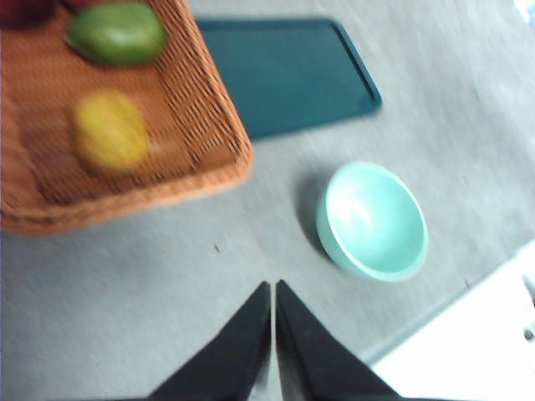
If the photo were a map with north at the top, would the yellowish fruit be north of the green fruit at <115, 34>? Answer: no
If the green fruit at <115, 34> gets towed away from the middle of the image, which side goes last, left or right? Answer: right
Which of the yellowish fruit or the green fruit at <115, 34> leaves more empty space between itself and the bottom of the image? Answer: the green fruit
Would turning the camera to the right make the yellowish fruit drift toward the edge of the frame? Answer: yes
